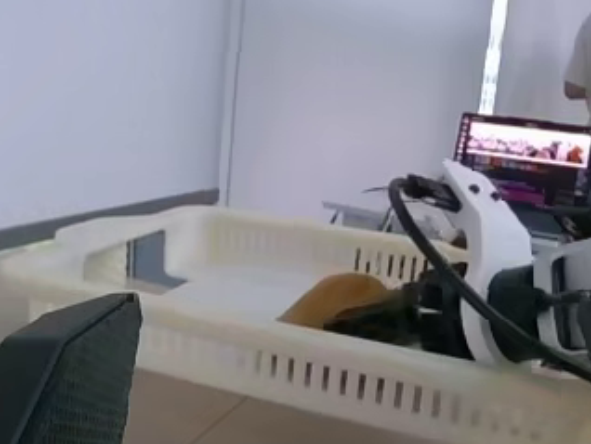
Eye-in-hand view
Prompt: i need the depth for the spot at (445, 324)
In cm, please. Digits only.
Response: 36

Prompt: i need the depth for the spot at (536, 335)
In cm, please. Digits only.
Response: 32

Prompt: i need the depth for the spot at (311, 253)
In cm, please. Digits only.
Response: 61

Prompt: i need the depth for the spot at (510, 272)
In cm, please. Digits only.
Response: 35

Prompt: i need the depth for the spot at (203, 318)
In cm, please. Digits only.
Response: 36

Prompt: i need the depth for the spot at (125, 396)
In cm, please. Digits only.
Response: 10

